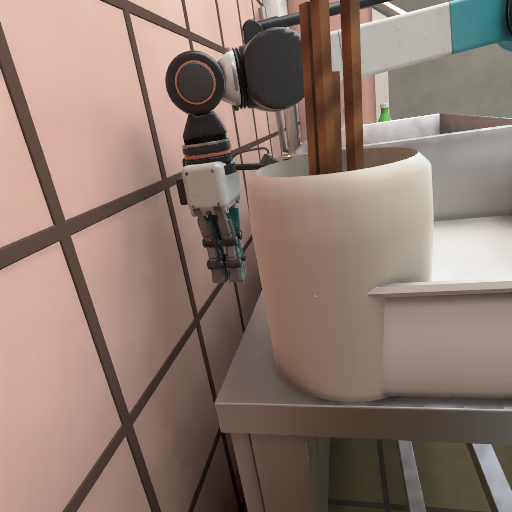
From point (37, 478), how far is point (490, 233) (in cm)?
67.1

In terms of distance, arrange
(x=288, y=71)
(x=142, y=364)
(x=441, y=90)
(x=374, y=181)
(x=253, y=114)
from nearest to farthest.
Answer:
(x=374, y=181) → (x=288, y=71) → (x=142, y=364) → (x=253, y=114) → (x=441, y=90)

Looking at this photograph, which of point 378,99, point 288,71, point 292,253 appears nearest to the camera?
point 292,253

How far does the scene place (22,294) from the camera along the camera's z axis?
32.1 centimetres

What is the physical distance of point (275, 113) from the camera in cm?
149.3

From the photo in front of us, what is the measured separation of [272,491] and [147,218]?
0.364 meters

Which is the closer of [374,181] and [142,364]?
[374,181]

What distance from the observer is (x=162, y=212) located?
574 mm

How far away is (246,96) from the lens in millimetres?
471

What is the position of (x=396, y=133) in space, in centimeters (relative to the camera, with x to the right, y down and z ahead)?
(47.0, -41.0, 127.9)

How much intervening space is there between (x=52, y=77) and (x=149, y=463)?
1.511 feet

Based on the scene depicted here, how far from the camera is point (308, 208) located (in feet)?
0.881

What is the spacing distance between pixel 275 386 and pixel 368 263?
0.503ft

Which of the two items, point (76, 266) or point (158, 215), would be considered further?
point (158, 215)

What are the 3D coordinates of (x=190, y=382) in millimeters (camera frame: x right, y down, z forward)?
(-108, 208, 628)

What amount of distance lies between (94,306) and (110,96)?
0.832 feet

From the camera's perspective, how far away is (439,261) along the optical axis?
54.3cm

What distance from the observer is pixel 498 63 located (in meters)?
2.672

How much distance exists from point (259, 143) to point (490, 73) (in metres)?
2.369

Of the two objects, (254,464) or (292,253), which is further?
(254,464)

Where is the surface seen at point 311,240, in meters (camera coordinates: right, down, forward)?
(0.040, -0.011, 0.275)

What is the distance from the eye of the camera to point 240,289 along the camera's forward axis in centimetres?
94.3

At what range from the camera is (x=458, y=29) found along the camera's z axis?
520 mm
